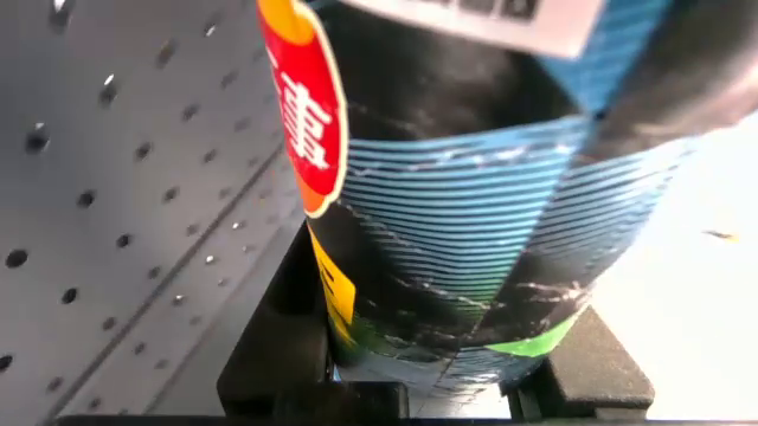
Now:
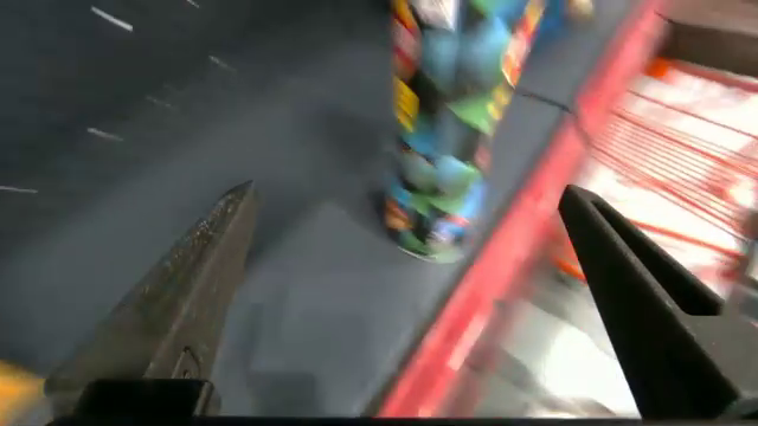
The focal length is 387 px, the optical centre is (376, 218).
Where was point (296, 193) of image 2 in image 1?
out of view
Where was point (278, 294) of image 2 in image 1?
out of view
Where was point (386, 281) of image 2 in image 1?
out of view
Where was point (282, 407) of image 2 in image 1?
out of view
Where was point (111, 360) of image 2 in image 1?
on the gripper
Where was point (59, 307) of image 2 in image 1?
out of view
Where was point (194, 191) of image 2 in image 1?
out of view
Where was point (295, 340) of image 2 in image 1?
out of view
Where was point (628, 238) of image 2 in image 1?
on the gripper
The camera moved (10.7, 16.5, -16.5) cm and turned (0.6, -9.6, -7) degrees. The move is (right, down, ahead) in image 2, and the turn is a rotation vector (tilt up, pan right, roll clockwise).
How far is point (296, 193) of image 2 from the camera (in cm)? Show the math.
In image 1: out of view, so can't triangulate
Depth: about 29.1 cm
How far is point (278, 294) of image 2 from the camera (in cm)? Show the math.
In image 1: out of view, so can't triangulate
Depth: about 24.0 cm
